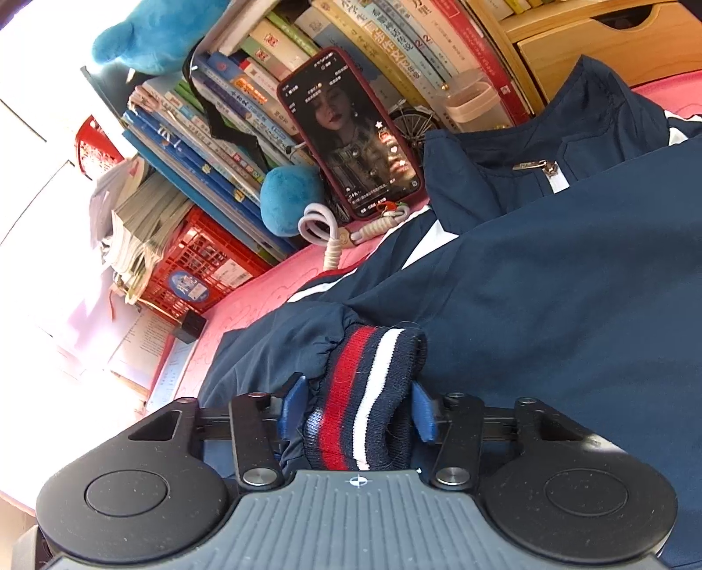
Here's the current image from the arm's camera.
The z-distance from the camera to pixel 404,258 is 22.5 centimeters.
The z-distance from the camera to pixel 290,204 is 31.3 centimeters.
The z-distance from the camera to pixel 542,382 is 11.8 centimeters.
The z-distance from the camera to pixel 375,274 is 21.9 centimeters.
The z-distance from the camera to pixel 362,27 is 22.0 centimeters.
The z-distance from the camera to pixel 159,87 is 25.3 centimeters.
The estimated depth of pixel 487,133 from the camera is 23.3 centimeters.
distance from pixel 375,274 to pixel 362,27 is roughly 22.9 centimeters
